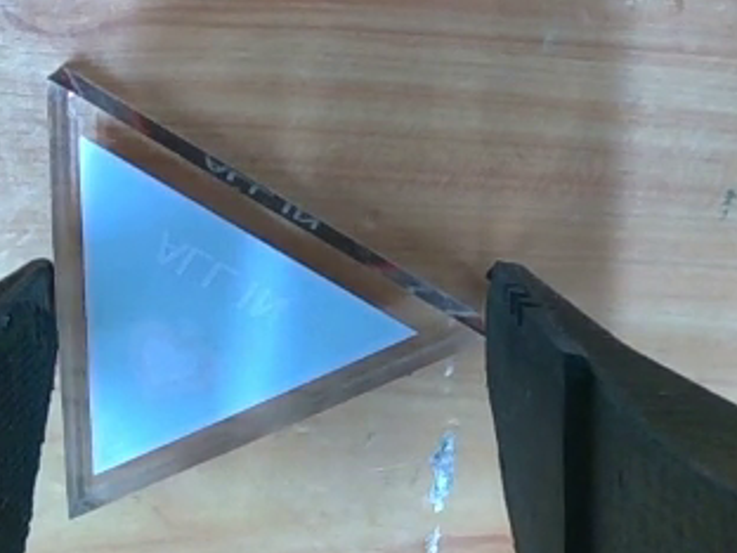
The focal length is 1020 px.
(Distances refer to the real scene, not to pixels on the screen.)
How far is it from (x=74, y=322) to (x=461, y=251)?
5.9 centimetres

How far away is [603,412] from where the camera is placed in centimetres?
9.4

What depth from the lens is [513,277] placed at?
0.466 ft

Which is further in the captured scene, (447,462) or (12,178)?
(447,462)

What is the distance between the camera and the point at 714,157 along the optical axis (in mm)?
146

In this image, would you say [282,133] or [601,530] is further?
[282,133]

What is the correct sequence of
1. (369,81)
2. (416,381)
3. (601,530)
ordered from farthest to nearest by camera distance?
(416,381), (369,81), (601,530)

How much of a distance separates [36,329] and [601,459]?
7.6 centimetres

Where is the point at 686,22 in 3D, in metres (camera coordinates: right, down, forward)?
(0.043, -0.035, 0.137)

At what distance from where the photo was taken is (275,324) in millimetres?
154

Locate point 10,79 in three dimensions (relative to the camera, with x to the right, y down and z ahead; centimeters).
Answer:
(-5.0, -2.8, 13.9)

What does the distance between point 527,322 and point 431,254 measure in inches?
1.24

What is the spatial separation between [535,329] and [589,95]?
0.04 m

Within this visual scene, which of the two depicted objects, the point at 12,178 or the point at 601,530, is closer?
the point at 601,530

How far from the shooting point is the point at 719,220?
0.492ft

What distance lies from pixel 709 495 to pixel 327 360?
0.09 metres

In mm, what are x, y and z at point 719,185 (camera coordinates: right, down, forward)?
(50, -13, 148)

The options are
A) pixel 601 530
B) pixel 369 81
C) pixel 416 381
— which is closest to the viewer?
pixel 601 530

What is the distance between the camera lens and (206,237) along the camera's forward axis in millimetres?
148

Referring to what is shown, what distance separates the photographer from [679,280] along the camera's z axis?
6.07 inches

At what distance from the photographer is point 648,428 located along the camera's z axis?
0.09 m

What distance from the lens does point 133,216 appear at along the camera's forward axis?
0.15m

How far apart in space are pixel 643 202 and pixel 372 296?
0.04 meters
